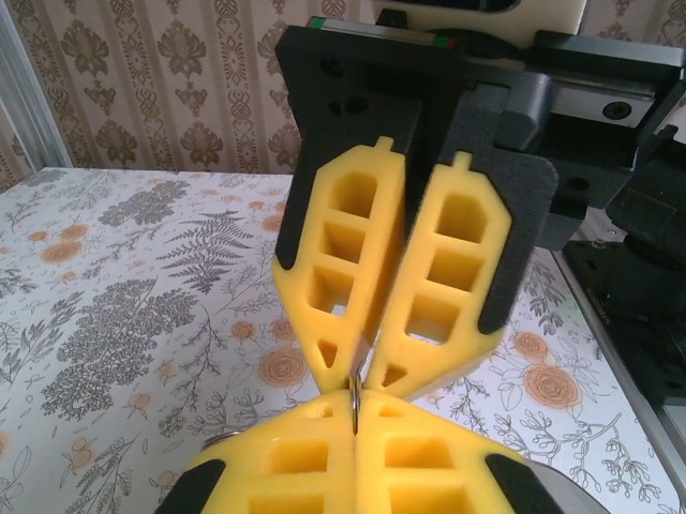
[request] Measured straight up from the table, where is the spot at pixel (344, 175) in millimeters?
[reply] 218 millimetres
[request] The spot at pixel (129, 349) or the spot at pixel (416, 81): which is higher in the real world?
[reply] the spot at pixel (416, 81)
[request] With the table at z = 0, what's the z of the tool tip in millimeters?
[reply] 178 millimetres
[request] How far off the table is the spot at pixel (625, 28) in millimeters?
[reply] 188 millimetres
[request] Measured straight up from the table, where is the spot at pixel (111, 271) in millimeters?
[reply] 0 millimetres
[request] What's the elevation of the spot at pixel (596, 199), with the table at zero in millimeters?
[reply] 203 millimetres
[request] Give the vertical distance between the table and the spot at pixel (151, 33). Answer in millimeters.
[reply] 178 millimetres
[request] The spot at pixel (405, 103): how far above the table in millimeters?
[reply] 231 millimetres
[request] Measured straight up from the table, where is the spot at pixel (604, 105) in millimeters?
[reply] 231 millimetres
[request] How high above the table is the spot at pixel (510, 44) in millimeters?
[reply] 242 millimetres
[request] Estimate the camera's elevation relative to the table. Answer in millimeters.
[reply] 261 millimetres
